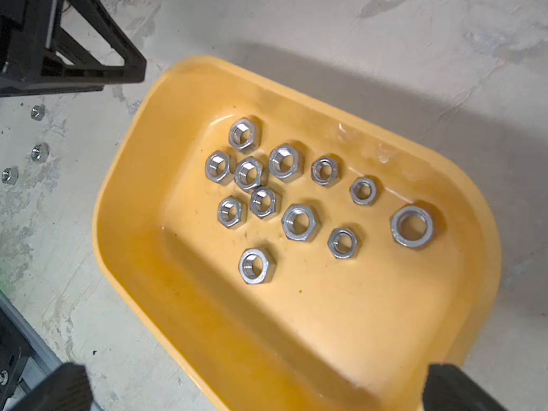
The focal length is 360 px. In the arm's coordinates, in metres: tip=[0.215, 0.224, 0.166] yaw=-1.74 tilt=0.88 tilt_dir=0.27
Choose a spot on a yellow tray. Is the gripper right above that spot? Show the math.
Yellow tray: at (310, 351)
Where the gripper would land: (370, 340)
Gap right in the picture ≈ -0.040 m
Gap up in the picture ≈ -0.008 m
Picture right, in the arm's axes = (cos(yaw), sin(yaw)) = (cos(-1.74), sin(-1.74)) = (-0.168, -0.986)
Picture up, in the arm's axes = (-sin(yaw), cos(yaw)) = (0.986, -0.168)
Move = gap right × picture right + gap up × picture up = -0.040 × (-0.168, -0.986) + (-0.008) × (0.986, -0.168) = (-0.001, 0.041) m
New position = tip + move = (0.215, 0.224) + (-0.001, 0.041) = (0.214, 0.265) m
Length of the move = √((-0.001)² + 0.041²) = 0.041 m
Lined up (within 0.02 m)? 0.041 ≥ 0.02, so no
